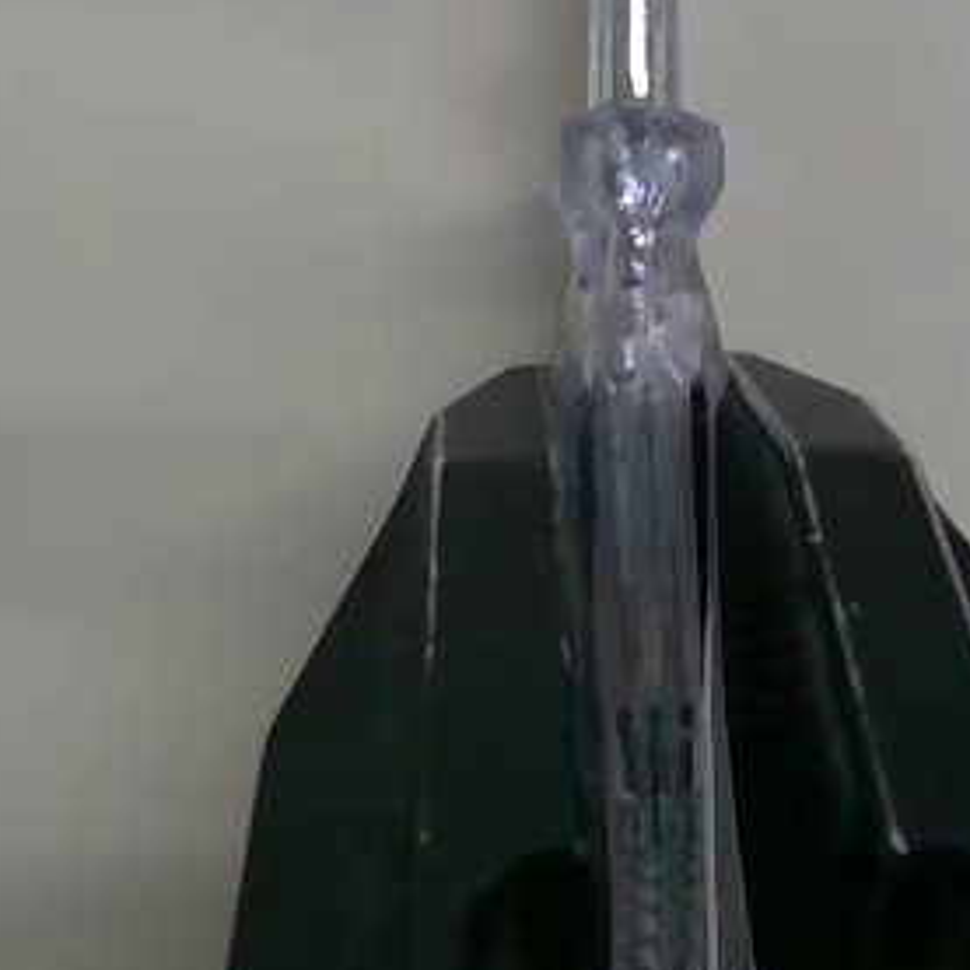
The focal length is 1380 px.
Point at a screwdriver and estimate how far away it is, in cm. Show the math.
Position in the image: (642, 365)
Endpoints: (557, 350), (718, 344)
Size in the image = sqrt((718 - 557)^2 + (350 - 344)^2) = 161 px
True size ≈ 1.1 cm
Depth = focal length * true size / size in the image = 1380 * 1.1 / 161 = 9.4 cm
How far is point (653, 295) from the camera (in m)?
0.098
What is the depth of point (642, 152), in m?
0.100
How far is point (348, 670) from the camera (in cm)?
6.7
